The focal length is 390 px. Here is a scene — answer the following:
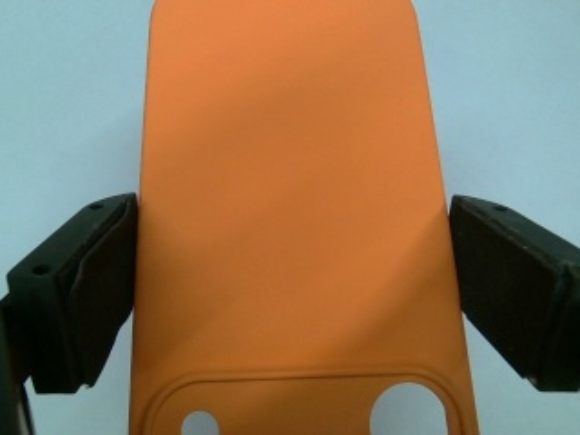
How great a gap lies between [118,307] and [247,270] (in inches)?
1.07

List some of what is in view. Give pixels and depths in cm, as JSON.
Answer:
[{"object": "flat orange phone case", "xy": [292, 182], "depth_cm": 9.0}]

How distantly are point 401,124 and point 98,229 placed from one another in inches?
2.80

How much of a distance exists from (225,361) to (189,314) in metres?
0.012

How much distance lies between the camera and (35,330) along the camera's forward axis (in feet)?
0.199

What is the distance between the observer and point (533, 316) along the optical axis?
6.6cm

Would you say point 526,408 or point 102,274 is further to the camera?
point 526,408

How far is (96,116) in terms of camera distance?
19.4 cm

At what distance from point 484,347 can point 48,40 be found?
0.868 feet

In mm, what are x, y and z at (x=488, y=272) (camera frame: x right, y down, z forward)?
(38, 11, 78)

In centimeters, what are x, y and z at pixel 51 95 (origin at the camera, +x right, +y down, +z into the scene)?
(-12.4, -6.3, 19.6)

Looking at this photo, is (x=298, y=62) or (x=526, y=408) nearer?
(x=298, y=62)

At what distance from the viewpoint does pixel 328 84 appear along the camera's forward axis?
0.096 metres

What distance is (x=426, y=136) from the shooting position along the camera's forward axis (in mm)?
95

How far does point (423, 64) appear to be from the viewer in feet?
0.328

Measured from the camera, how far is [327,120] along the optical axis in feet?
0.308

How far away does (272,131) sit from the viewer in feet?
0.303
